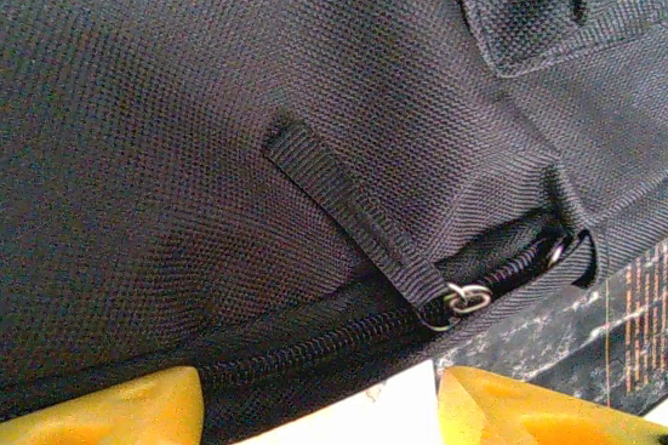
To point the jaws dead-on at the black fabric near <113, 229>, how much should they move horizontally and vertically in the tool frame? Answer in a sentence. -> Lining the jaws up with the black fabric near <113, 229> requires a translation of 40 mm left and 29 mm up.
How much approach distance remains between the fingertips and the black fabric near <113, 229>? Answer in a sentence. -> To be level with the black fabric near <113, 229>, the gripper must still advance 13 mm.
